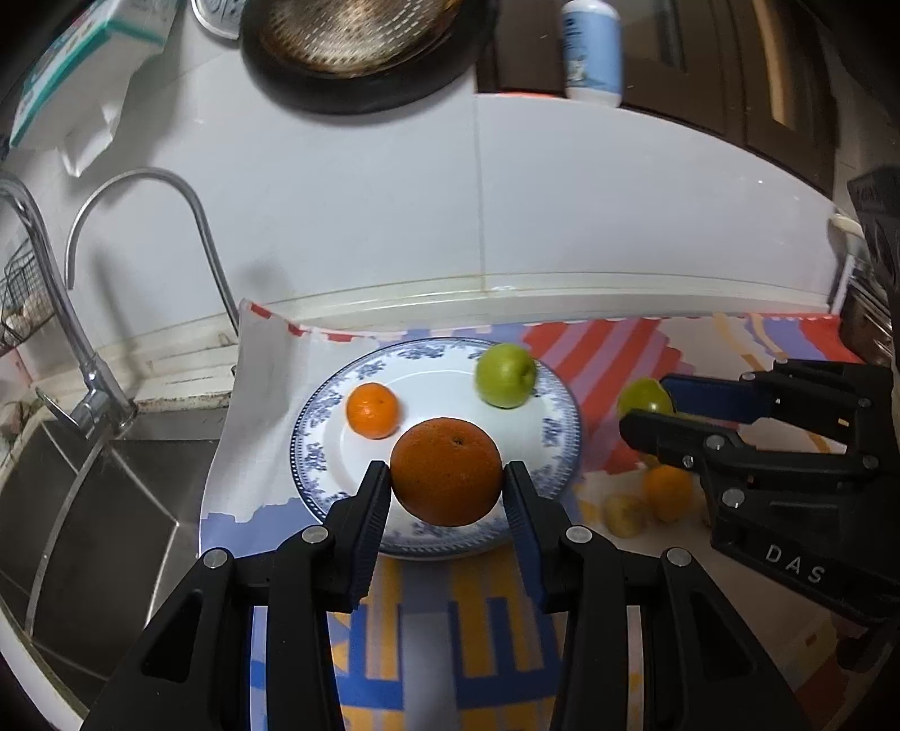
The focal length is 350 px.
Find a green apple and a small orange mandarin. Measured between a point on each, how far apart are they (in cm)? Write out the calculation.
Green apple: pixel (506, 374), depth: about 24.9 cm
Small orange mandarin: pixel (372, 410), depth: about 23.8 cm
Gap across the image: about 9.9 cm
Depth gap = 24.9 - 23.8 = 1.1 cm
Total distance = sqrt(gap across the image^2 + depth gap^2) = sqrt(9.9^2 + 1.1^2) = 10.0 cm
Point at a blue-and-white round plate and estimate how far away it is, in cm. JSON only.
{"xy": [553, 395], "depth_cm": 26.8}
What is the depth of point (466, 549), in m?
0.173
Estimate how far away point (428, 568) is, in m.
0.177
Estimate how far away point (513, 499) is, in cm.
9.7
